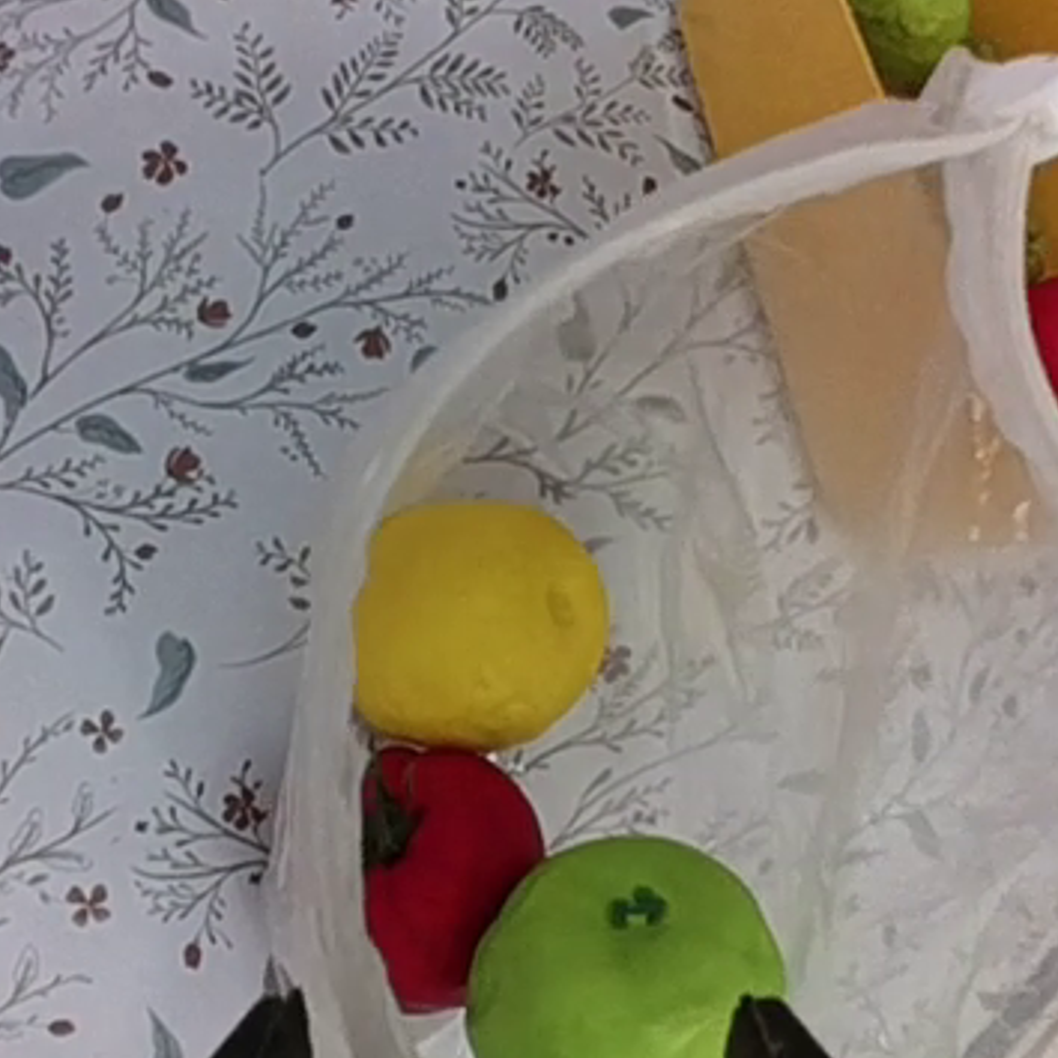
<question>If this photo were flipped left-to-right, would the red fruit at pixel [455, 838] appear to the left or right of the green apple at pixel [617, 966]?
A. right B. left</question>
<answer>A</answer>
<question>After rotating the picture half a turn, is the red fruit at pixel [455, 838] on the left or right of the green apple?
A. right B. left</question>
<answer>A</answer>
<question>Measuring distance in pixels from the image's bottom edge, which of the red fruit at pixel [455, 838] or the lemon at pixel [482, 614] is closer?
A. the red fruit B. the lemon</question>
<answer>A</answer>
